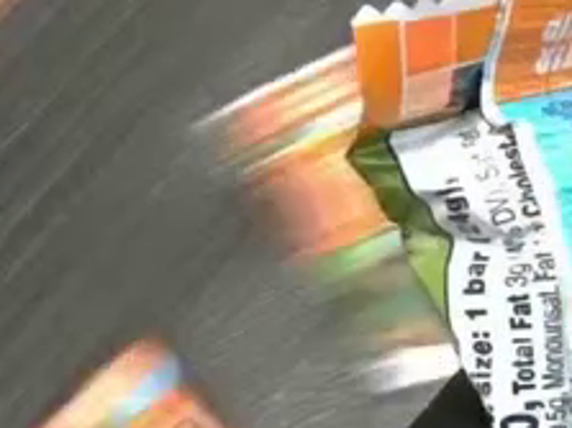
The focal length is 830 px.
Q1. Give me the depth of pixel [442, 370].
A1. Approximately 267mm.

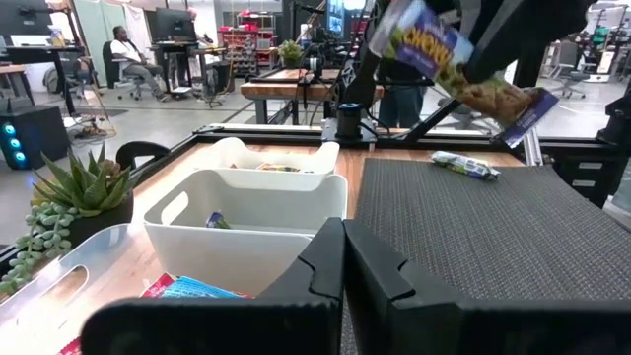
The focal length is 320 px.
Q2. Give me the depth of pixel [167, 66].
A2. Approximately 4362mm.

